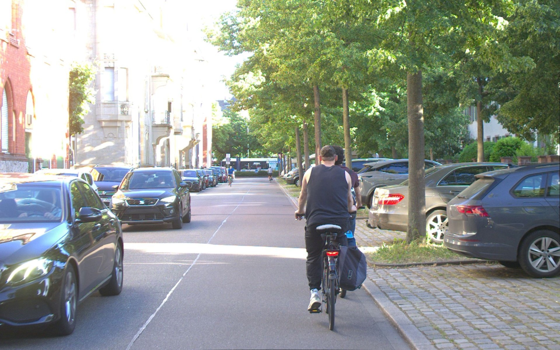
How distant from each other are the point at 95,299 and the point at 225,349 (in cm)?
224

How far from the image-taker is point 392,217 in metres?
18.2

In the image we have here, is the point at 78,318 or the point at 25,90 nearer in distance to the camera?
the point at 78,318

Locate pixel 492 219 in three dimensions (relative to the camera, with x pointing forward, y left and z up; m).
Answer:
(12.63, -2.70, -0.61)

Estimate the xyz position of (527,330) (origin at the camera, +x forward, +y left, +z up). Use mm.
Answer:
(9012, -2251, -1420)

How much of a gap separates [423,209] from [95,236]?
6.92 m

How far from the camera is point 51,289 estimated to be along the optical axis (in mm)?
8745

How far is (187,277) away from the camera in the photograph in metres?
14.0

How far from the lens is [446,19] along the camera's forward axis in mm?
13995

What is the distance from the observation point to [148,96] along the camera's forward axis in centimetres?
6537

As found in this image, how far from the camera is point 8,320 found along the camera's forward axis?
848cm

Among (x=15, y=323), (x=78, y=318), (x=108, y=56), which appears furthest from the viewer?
(x=108, y=56)

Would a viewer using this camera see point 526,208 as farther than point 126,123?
No

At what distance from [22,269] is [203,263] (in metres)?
7.36

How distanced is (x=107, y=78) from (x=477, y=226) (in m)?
48.1

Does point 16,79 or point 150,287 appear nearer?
point 150,287

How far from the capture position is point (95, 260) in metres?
9.84

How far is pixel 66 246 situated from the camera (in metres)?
9.10

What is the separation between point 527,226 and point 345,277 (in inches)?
174

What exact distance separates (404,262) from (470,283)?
2.44 metres

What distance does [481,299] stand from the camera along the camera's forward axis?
1110 centimetres

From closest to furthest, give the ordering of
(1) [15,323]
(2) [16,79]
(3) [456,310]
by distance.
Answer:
(1) [15,323], (3) [456,310], (2) [16,79]

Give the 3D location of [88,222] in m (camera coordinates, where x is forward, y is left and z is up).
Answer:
(10.30, 1.96, -0.52)
